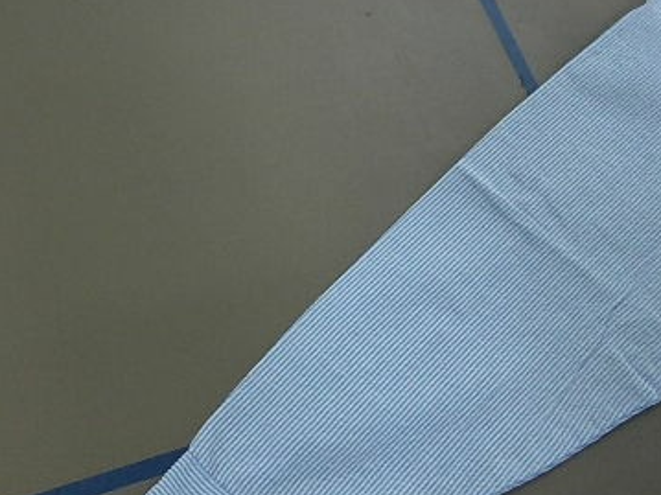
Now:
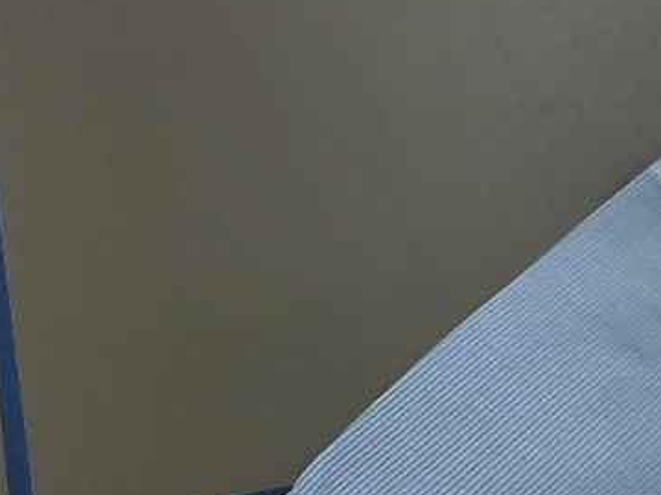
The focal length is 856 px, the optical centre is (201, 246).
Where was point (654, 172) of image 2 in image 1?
[462, 165]
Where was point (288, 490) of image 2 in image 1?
[185, 450]
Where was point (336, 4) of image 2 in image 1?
[197, 40]
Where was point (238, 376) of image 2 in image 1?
[138, 360]
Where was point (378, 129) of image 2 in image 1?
[239, 145]
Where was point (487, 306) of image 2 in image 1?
[336, 284]
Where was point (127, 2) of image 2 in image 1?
[18, 48]
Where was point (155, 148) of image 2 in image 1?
[53, 173]
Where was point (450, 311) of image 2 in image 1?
[307, 291]
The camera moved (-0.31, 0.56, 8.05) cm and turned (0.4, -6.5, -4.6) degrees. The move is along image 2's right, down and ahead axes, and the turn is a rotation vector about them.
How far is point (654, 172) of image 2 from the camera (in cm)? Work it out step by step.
In image 1: (462, 165)
Lens distortion: small
Without the rotation = (462, 165) rotated by (-0.4, 6.5, 4.6) degrees = (578, 194)
Shift in x = 578 - 654 = -76 px
Pixels from centre = 578 - 201 = 377 px
Depth = (focal length · move right - pixels from centre · move ahead) / shift = (856 · (-0.31) - 377 · 8.05) / (-76) = (-265.36 - 3034.85) / (-76) = -3300.21 / (-76) = 43.4 cm
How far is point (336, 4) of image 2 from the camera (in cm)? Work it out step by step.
In image 1: (197, 40)
Lens distortion: small
Without the rotation = (197, 40) rotated by (-0.4, 6.5, 4.6) degrees = (311, 49)
Shift in y = 49 - 4 = 45 px
Pixels from centre = 49 - 246 = -197 px
Depth = (focal length · move down - pixels from centre · move ahead) / shift = (856 · 0.56 - (-197) · 8.05) / 45 = (479.36 - (-1585.85)) / 45 = 2065.21 / 45 = 45.9 cm
